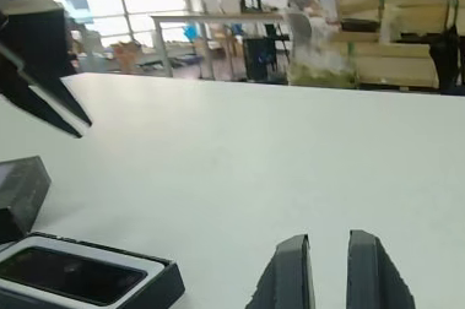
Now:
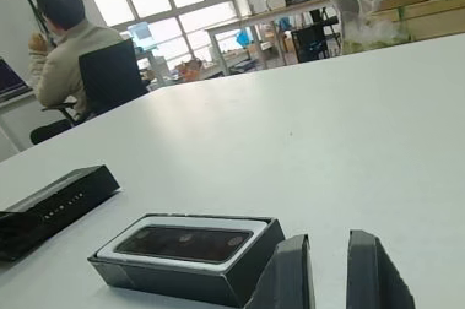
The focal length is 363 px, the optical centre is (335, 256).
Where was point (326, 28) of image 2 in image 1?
[278, 43]
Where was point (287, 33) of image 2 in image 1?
[238, 38]
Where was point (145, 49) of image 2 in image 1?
[78, 21]
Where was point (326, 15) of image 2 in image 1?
[280, 31]
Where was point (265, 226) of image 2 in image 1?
[162, 268]
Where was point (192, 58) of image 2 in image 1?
[130, 40]
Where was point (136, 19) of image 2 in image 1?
out of view
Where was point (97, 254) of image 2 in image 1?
out of view
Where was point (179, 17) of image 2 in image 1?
out of view
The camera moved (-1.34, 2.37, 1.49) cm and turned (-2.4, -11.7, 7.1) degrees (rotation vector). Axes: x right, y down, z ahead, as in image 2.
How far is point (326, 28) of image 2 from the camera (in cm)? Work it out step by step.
Same point in image 1: (278, 43)
Lens distortion: small
Without the rotation = (278, 43) rotated by (2.4, 11.7, -7.1) degrees = (325, 30)
Shift in y = 30 − 28 = 2 px, too small to triangulate
Estimated depth ≈ 397.4 cm
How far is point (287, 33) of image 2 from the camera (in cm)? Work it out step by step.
Same point in image 1: (238, 38)
Lens distortion: small
Without the rotation = (238, 38) rotated by (2.4, 11.7, -7.1) degrees = (286, 35)
Shift in y = 35 − 33 = 2 px, too small to triangulate
Estimated depth ≈ 421.4 cm
